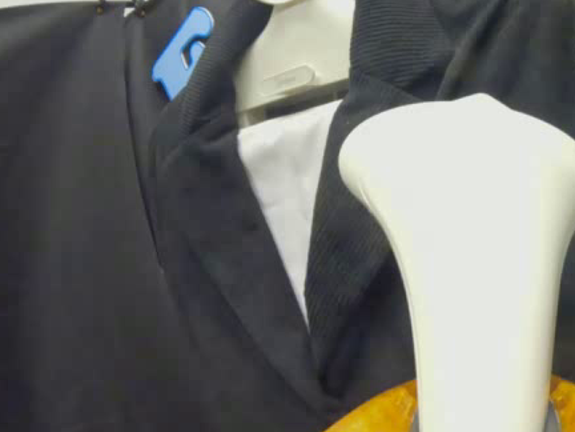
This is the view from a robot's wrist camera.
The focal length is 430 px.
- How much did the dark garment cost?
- The photo can't show what the garment cost, so I can't tell.
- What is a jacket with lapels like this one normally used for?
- It is normally worn over other clothes, often for formal or business occasions.
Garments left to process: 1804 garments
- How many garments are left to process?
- 1804 garments
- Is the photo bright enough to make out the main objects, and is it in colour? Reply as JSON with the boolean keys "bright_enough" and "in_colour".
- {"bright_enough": true, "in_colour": true}
- If you measured straight from the spot seen at <474, 279> to point <165, 384> with a ruler, what would you get?
- 98.6 centimeters.
- Is it the case that the spot seen at <474, 279> lies farther from the camera than the spot seen at <297, 52>? Write 1 for yes and 0 for no.
- 0
